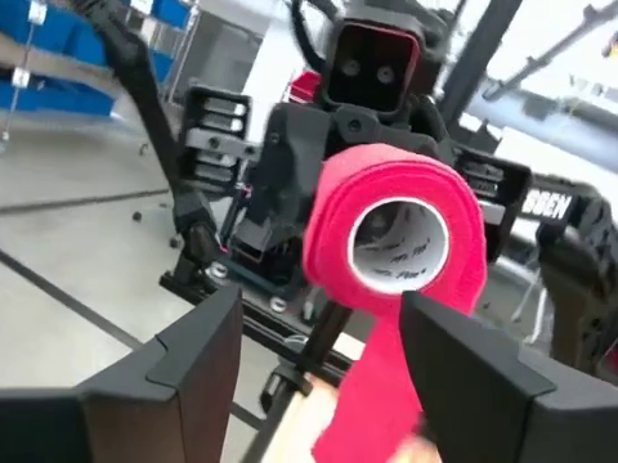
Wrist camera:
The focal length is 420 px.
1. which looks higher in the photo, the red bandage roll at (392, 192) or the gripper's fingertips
The red bandage roll at (392, 192) is higher in the photo.
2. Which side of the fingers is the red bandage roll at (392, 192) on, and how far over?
That's 1.9 cm to the right.
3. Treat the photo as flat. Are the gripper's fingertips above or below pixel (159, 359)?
In the photo, the gripper's fingertips are above pixel (159, 359).
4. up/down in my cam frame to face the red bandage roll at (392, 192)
In the picture, up.
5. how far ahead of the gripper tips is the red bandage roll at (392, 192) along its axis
Roughly 1.4 cm.
